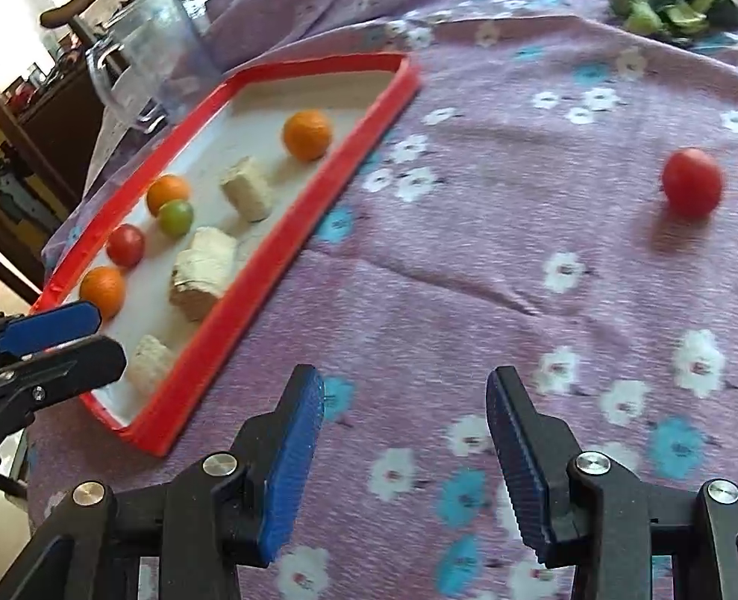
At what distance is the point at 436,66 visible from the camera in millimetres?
330

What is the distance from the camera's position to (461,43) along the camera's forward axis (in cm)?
33.9

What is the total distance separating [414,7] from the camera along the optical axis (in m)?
0.42

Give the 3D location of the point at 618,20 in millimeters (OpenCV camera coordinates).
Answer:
(203, -226, 284)

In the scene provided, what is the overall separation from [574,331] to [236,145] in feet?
1.02

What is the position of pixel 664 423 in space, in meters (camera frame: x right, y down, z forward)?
(0.105, 0.047, 0.137)

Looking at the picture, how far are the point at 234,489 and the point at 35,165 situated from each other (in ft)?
4.50

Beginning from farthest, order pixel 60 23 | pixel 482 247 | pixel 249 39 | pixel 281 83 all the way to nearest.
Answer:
1. pixel 60 23
2. pixel 249 39
3. pixel 281 83
4. pixel 482 247

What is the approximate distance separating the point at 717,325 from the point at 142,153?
0.52m

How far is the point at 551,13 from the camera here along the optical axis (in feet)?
0.97

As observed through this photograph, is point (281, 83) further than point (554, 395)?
Yes

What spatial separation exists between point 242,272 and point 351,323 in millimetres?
59

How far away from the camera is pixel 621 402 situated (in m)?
0.15

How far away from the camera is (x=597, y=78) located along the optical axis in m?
0.25

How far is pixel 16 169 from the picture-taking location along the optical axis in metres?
1.00

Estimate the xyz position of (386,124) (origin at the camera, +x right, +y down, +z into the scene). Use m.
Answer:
(0.011, -0.115, 0.285)

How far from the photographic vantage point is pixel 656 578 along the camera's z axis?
0.11m

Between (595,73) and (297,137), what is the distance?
20.9cm

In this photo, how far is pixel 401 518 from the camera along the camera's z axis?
0.518 ft

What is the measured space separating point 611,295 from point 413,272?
0.09 m

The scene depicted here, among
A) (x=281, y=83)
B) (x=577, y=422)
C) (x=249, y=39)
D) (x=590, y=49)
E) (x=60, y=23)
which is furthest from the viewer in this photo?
(x=60, y=23)

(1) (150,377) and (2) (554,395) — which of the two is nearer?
(2) (554,395)

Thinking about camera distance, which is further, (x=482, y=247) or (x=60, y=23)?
(x=60, y=23)
